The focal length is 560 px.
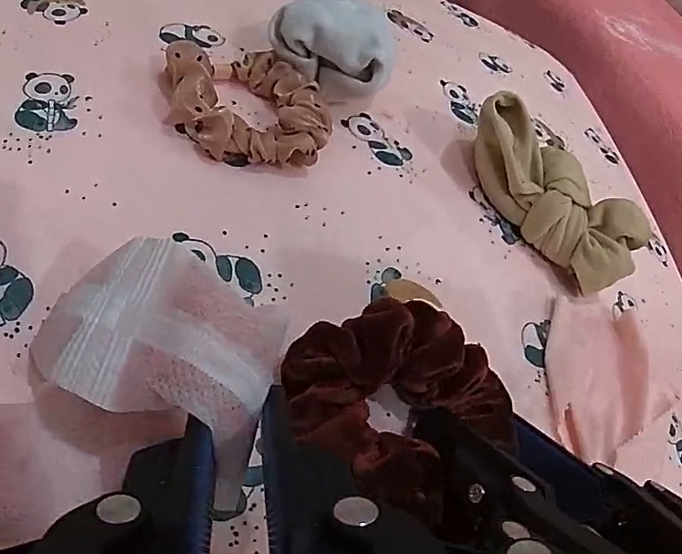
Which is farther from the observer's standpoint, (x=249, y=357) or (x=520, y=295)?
(x=520, y=295)

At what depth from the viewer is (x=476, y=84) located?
33.5 centimetres

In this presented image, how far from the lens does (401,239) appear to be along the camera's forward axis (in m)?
0.23

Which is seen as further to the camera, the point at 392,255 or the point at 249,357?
the point at 392,255

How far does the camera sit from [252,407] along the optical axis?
0.414 ft

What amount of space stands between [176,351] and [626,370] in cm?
21.9

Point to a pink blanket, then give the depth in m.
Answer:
[642, 45], 0.486 m

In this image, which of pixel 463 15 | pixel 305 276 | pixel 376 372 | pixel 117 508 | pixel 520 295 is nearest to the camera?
pixel 117 508

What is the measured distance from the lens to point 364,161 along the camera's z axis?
24.2 cm

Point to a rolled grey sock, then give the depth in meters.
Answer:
(336, 40), 0.222 meters

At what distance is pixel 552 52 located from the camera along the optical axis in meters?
0.53

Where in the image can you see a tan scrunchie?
[249, 109]

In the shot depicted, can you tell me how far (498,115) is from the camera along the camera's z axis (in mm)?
238

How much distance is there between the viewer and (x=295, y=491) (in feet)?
0.29

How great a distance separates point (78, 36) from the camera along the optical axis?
21.5 centimetres

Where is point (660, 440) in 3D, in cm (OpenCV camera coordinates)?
(15.9, 7.9, 23.5)

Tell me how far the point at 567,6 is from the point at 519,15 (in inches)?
2.42

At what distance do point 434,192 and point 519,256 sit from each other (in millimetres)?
51

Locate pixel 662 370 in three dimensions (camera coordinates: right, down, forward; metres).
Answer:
(0.176, 0.050, 0.266)

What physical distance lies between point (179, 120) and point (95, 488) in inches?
5.32

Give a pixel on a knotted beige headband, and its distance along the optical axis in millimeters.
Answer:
[550,191], 246 millimeters
